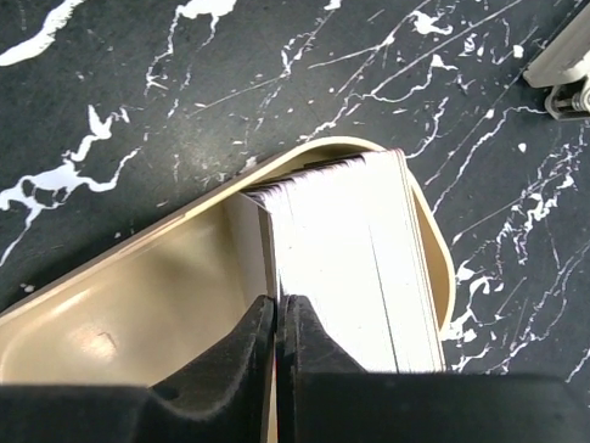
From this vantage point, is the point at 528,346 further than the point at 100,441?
Yes

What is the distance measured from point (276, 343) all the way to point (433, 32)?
7.06 inches

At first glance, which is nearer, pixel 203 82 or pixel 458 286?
pixel 203 82

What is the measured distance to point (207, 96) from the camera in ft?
0.667

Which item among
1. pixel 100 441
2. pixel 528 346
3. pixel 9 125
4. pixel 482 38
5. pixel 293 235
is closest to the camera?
pixel 100 441

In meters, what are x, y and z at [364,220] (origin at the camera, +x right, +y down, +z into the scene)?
(0.023, 0.000, 0.160)

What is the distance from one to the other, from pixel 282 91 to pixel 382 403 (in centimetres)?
19.4

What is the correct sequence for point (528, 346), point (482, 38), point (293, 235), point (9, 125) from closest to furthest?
1. point (293, 235)
2. point (9, 125)
3. point (482, 38)
4. point (528, 346)

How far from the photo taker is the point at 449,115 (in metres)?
0.237

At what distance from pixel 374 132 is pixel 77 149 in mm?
128

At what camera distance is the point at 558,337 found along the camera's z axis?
0.874ft

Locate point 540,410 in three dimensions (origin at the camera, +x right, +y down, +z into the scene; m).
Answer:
(0.017, 0.013, 0.032)

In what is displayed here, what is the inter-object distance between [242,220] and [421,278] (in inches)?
2.64

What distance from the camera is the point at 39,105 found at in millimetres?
185

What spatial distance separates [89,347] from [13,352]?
2.6 cm

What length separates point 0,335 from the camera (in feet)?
0.556

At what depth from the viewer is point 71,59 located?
18.8 cm

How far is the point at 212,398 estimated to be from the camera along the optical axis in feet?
0.219

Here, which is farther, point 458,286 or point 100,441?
point 458,286

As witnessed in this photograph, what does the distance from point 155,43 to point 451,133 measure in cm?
14.3

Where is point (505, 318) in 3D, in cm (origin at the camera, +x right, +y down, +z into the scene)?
(11.4, 5.3, 25.4)

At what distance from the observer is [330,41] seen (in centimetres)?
21.8

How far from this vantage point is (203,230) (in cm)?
20.0
